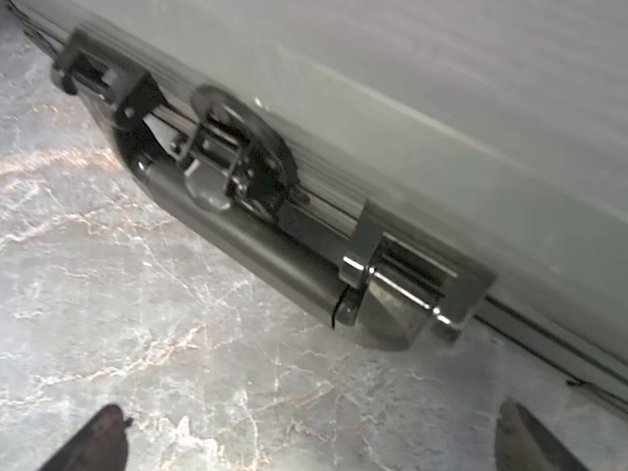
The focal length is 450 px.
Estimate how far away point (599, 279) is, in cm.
8.3
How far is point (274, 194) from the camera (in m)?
0.139
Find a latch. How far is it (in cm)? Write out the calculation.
Location: (414, 284)
Opposite edges: (343, 258), (462, 325)
Size in pixels = sqrt((462 - 343)^2 + (325 - 258)^2) = 137 px
Physical size ≈ 3.3 cm
Distance = focal length * physical size / size in pixels = 450 * 3.3 / 137 = 10.8 cm
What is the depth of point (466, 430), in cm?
16.5
